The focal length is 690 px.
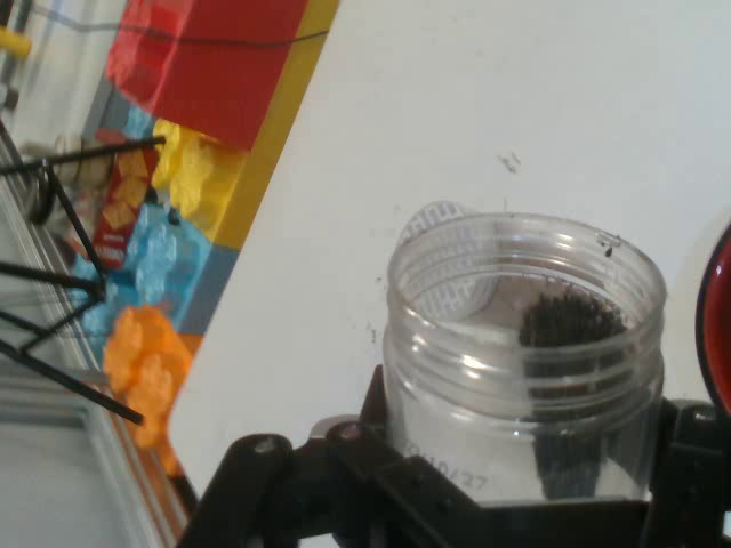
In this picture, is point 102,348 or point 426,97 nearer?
point 426,97

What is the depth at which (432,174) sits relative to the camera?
1.796 ft

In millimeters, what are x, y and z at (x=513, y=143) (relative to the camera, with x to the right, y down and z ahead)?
(102, -92, 493)

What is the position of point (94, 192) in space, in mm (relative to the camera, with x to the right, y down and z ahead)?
(-436, -126, 1101)

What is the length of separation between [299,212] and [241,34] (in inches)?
13.32

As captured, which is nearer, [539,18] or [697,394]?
[697,394]

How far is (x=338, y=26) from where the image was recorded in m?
0.691

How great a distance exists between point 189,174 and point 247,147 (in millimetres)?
112

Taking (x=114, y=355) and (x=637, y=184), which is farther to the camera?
(x=114, y=355)

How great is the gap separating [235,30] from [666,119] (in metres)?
0.623

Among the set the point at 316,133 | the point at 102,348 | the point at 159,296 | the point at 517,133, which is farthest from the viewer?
the point at 102,348

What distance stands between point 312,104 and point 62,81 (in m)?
0.960

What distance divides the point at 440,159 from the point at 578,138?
0.400 ft

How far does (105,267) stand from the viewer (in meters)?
1.092

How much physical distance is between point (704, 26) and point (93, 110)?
3.622 feet

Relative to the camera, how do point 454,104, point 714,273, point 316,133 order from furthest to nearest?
point 316,133 > point 454,104 > point 714,273

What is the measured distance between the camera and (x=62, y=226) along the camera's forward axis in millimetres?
1089

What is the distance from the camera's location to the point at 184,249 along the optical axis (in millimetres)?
1001

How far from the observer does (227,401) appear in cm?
70.0

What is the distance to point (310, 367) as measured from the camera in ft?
2.012

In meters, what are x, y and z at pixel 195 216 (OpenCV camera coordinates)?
(-0.249, -0.080, 0.989)

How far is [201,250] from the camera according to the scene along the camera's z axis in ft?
3.302

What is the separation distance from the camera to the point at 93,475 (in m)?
0.988
